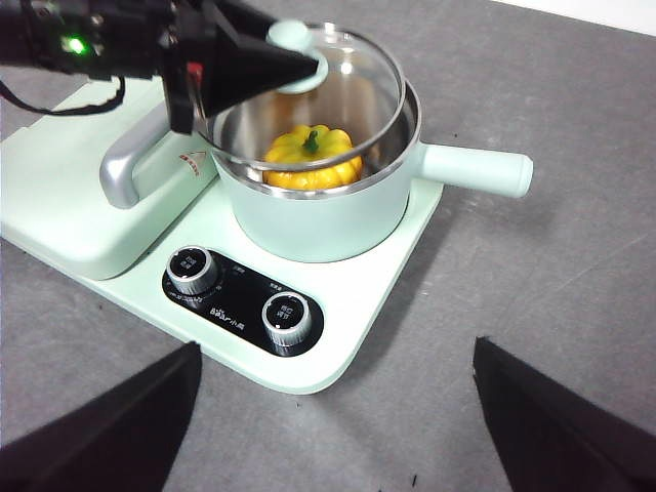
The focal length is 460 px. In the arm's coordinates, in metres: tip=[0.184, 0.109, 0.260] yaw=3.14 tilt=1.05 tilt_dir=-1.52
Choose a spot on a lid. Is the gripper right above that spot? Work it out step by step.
Lid: pixel (337, 86)
Where the gripper would land: below the picture
Offset right in the picture ≈ -0.008 m
Offset up in the picture ≈ 0.280 m
Picture right, in the arm's axes = (cos(yaw), sin(yaw)) = (cos(3.14), sin(3.14)) = (-1.000, 0.002)
Picture up, in the arm's axes = (-sin(yaw), cos(yaw)) = (-0.002, -1.000)
Move = offset right × picture right + offset up × picture up = -0.008 × (-1.000, 0.002) + 0.280 × (-0.002, -1.000) = (0.007, -0.280) m
New position = tip + move = (0.184, 0.109) + (0.007, -0.280) = (0.191, -0.171) m
Distance to move = √(0.007² + (-0.280)²) = 0.280 m
Lined up (within 0.02 m)? 0.280 ≥ 0.02, so no
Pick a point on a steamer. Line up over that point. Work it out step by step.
Steamer: pixel (329, 220)
Where the gripper would land: below the picture
Offset right in the picture ≈ -0.016 m
Offset up in the picture ≈ 0.159 m
Picture right, in the arm's axes = (cos(yaw), sin(yaw)) = (cos(3.14), sin(3.14)) = (-1.000, 0.002)
Picture up, in the arm's axes = (-sin(yaw), cos(yaw)) = (-0.002, -1.000)
Move = offset right × picture right + offset up × picture up = -0.016 × (-1.000, 0.002) + 0.159 × (-0.002, -1.000) = (0.016, -0.159) m
New position = tip + move = (0.184, 0.109) + (0.016, -0.159) = (0.200, -0.050) m
Distance to move = √(0.016² + (-0.159)²) = 0.160 m
Lined up to begin with (within 0.02 m)? 0.160 ≥ 0.02, so no
